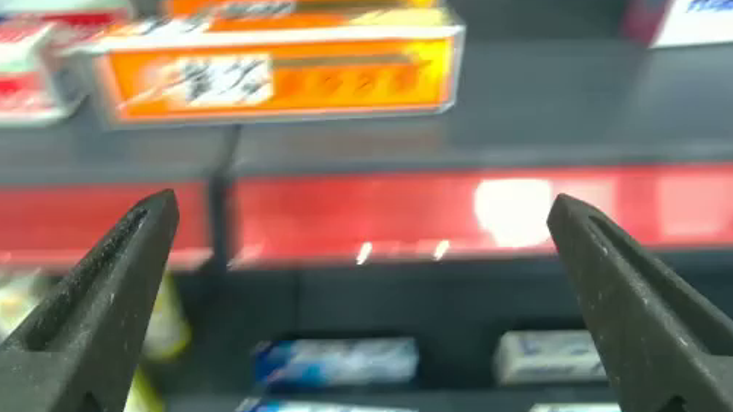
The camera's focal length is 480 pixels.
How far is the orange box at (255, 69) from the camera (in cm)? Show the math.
Actual span ≈ 19.1 cm
Edges: (99, 77), (458, 59)
Span in the image = sqrt((458 - 99)^2 + (77 - 59)^2) = 359 px
Depth = focal length * actual span / span in the image = 480 * 19.1 / 359 = 25.5 cm
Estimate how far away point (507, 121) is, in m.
0.26
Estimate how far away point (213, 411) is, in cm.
59.7
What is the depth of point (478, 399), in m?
0.60
